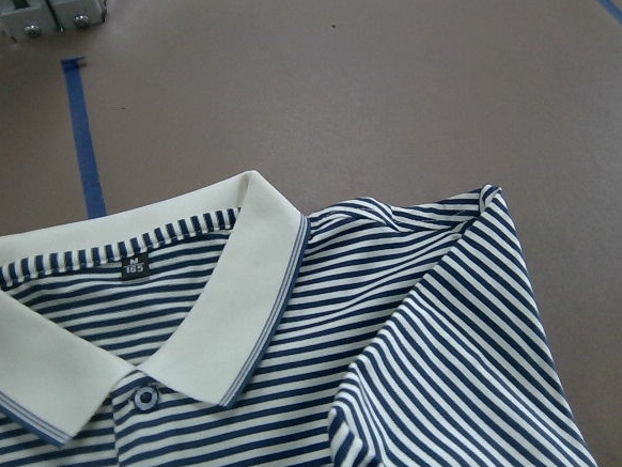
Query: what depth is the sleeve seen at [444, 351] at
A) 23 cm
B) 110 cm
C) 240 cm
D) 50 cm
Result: A
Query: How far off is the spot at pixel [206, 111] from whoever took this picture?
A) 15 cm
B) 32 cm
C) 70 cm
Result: B
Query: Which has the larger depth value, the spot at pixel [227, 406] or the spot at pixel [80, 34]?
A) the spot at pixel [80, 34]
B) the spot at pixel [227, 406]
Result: A
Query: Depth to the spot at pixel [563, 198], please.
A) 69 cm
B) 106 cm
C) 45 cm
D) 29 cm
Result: D
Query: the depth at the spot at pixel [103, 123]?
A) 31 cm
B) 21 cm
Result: A
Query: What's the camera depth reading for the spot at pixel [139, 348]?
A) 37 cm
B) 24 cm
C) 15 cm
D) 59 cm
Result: B
